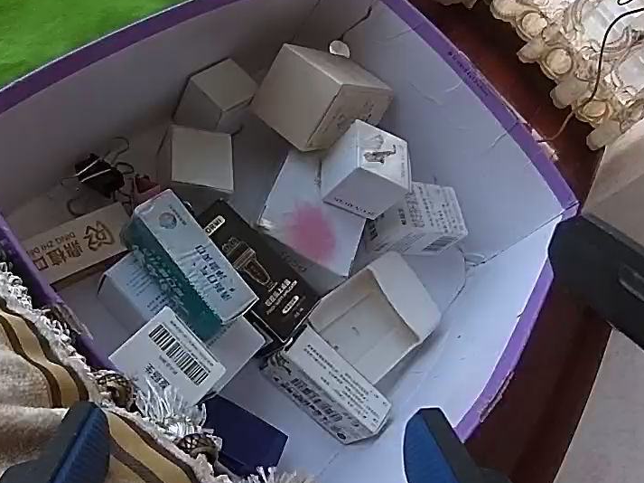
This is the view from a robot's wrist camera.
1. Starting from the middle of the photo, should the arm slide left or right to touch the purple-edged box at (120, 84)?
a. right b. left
b. left
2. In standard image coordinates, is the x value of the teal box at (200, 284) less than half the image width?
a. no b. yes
b. yes
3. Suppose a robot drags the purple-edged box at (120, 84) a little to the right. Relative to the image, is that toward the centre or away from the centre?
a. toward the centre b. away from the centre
a. toward the centre
